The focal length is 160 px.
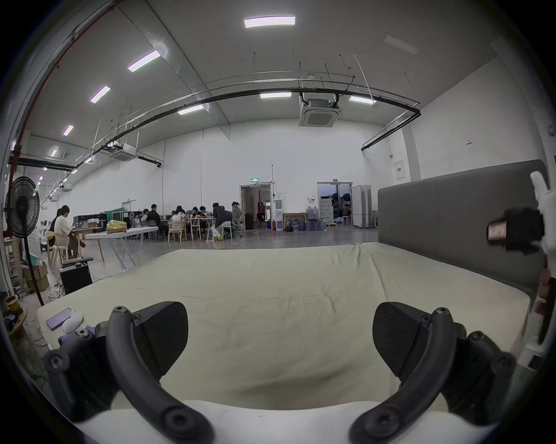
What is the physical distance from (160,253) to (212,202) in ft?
14.098

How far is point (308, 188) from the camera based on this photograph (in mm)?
7186

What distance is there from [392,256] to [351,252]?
0.303 m

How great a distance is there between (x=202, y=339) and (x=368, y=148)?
908.6 cm

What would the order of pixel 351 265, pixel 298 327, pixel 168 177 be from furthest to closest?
pixel 168 177
pixel 351 265
pixel 298 327

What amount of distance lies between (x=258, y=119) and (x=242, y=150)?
173.5cm

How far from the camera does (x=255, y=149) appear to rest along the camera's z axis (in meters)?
7.103

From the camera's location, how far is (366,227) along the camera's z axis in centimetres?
627.4

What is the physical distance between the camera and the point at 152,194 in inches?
286.07

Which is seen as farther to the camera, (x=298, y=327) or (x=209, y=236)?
(x=209, y=236)

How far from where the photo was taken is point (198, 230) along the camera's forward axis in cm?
543.4

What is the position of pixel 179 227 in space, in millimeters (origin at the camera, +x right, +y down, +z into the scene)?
(-3236, 165, 4785)

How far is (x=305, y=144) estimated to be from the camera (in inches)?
277.65

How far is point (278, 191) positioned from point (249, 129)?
337.1cm

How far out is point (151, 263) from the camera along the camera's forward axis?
37.93 inches

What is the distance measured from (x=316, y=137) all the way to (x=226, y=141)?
432.8 centimetres

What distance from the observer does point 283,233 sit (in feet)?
20.250

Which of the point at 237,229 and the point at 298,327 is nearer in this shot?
the point at 298,327

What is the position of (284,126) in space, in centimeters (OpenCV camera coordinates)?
(31.1, -455.9, 698.0)

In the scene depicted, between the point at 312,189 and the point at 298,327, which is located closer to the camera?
the point at 298,327

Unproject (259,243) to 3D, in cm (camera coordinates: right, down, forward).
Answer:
(-53.8, 59.5, 456.7)

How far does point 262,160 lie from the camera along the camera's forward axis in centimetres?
714.0

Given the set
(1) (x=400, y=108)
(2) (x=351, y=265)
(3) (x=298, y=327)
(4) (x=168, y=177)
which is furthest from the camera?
(4) (x=168, y=177)
